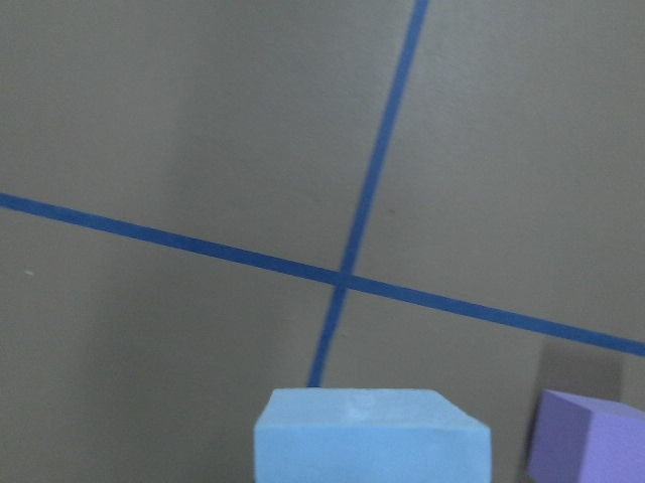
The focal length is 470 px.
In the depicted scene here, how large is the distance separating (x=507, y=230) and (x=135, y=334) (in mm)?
275

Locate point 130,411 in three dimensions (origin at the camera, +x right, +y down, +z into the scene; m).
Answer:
(-0.132, 0.118, 0.319)

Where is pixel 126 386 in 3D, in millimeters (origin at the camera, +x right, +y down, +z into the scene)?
(-135, 102, 320)

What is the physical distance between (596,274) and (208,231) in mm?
283

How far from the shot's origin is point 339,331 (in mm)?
329

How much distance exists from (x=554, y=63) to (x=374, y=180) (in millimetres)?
165

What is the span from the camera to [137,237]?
0.328m

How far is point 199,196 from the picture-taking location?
0.332 m

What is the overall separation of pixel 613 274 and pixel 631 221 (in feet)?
0.137

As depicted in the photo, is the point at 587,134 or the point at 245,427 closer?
the point at 245,427

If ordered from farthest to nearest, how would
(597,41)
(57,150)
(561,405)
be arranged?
(597,41) → (57,150) → (561,405)

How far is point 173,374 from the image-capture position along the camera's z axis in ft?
1.056

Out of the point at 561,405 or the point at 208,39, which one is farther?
the point at 208,39

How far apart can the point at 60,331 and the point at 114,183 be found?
109mm

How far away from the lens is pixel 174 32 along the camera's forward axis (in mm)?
341

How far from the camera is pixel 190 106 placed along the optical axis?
13.27 inches

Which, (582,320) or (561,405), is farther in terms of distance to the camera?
(582,320)

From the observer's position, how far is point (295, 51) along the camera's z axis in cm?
34.3

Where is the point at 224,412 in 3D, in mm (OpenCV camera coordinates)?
(-68, 119, 321)

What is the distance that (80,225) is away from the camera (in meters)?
0.327

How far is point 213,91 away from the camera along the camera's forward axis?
339mm

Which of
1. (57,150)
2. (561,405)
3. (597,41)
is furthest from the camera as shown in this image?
(597,41)

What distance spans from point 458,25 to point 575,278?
20.7cm
